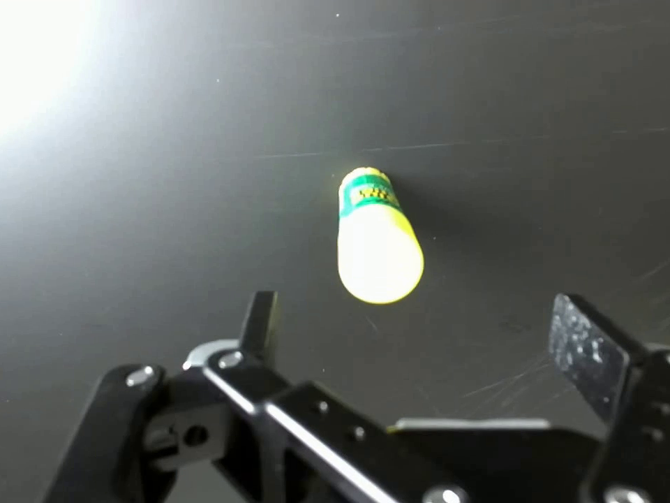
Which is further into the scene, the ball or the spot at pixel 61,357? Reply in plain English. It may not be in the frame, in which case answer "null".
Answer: null
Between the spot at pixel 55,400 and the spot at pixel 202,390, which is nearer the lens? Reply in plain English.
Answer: That would be the spot at pixel 202,390.
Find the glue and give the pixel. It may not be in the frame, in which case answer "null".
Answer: 376,245
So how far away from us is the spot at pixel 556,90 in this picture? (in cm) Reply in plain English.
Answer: Roughly 27.4 centimetres from the viewpoint.
